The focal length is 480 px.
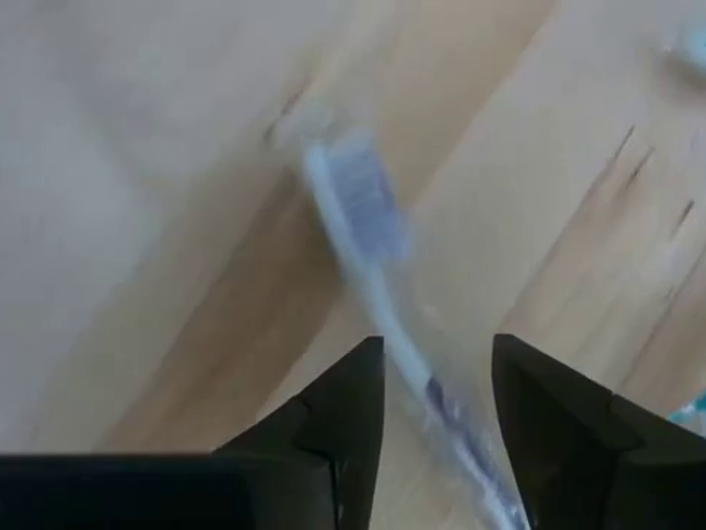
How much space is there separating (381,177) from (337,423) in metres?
0.072

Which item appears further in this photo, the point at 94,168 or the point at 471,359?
the point at 471,359

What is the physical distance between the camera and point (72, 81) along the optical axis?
10.5 cm

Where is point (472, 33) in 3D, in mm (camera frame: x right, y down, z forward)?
(33, -63, 126)

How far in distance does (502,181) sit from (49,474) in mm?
122

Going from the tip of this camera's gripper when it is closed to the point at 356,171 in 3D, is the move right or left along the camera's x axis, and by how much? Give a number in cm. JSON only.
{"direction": "left", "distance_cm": 2.0}

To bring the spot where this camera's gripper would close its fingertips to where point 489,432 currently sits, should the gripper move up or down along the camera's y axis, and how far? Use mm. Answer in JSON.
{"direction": "down", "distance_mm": 31}

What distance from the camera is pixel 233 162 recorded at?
114mm

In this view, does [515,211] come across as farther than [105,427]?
Yes

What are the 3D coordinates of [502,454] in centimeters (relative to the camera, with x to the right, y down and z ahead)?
(4.6, 5.9, 14.3)

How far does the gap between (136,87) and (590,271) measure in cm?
13.4

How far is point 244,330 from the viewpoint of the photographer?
0.119 metres

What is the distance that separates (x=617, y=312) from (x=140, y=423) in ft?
0.466

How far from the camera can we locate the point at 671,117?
0.147m

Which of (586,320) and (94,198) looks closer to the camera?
(94,198)

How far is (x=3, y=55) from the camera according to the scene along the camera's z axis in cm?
10.1

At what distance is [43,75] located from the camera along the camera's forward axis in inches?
4.06

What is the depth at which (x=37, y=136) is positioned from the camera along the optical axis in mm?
104

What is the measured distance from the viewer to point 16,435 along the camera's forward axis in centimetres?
10.9

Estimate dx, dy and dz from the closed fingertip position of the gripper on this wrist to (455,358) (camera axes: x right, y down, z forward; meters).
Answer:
(0.008, 0.007, 0.027)

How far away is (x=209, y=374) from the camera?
118 millimetres

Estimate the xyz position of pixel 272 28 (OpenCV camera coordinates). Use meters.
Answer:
(-0.018, -0.055, 0.113)

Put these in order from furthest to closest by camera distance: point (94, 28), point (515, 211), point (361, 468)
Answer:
point (515, 211)
point (94, 28)
point (361, 468)

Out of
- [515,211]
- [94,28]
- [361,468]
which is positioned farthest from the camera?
[515,211]

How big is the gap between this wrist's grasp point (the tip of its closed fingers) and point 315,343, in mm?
34

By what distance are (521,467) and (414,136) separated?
0.083m

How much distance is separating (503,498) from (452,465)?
0.023 m
